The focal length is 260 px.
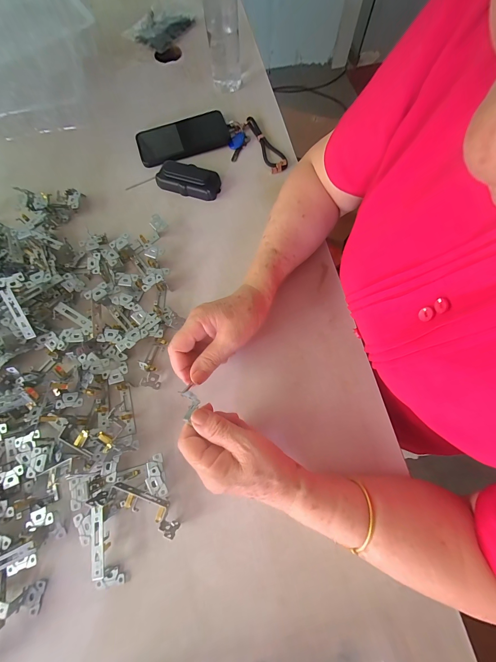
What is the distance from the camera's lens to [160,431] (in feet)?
1.088

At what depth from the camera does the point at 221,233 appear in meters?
0.423

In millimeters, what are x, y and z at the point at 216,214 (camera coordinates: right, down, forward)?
(-54, -198, 432)

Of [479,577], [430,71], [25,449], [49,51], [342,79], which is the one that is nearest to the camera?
[430,71]

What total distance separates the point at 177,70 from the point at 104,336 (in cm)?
62.4

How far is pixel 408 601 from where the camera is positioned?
0.921ft

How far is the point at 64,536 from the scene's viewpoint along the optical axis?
305 millimetres

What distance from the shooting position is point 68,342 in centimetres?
34.8

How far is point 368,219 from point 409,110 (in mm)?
82

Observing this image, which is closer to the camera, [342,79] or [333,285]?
[333,285]

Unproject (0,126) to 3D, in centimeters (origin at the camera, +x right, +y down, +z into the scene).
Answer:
(-37.7, -31.1, 38.9)

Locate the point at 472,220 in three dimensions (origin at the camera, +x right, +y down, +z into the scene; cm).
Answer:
(15.8, -7.7, 17.9)

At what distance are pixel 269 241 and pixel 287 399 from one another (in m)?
0.212

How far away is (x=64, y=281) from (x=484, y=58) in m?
0.475

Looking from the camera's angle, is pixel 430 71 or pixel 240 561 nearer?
pixel 430 71

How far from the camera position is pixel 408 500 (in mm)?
268

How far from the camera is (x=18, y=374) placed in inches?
13.23

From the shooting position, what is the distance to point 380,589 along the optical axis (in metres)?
0.281

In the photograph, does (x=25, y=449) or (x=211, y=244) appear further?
(x=211, y=244)

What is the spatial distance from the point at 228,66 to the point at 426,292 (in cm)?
58.9

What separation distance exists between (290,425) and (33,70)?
0.630m

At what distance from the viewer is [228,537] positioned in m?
0.303

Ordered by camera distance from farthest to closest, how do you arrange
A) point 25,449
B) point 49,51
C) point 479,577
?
1. point 49,51
2. point 25,449
3. point 479,577
